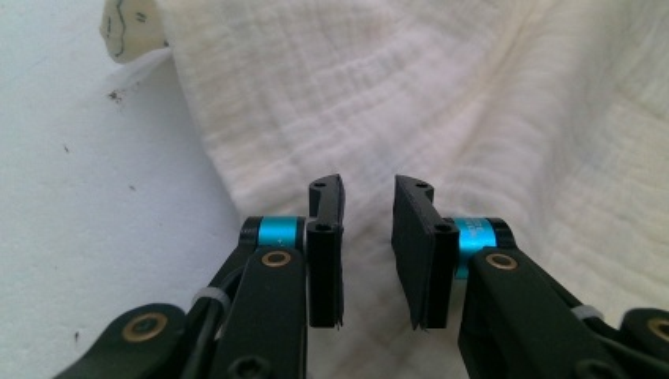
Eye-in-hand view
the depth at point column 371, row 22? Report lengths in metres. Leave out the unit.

0.135

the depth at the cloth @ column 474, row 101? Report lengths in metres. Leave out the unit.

0.130

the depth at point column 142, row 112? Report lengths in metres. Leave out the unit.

0.133

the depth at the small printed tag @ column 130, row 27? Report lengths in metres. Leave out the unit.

0.112

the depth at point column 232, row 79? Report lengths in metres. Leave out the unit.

0.099

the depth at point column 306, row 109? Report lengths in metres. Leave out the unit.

0.115

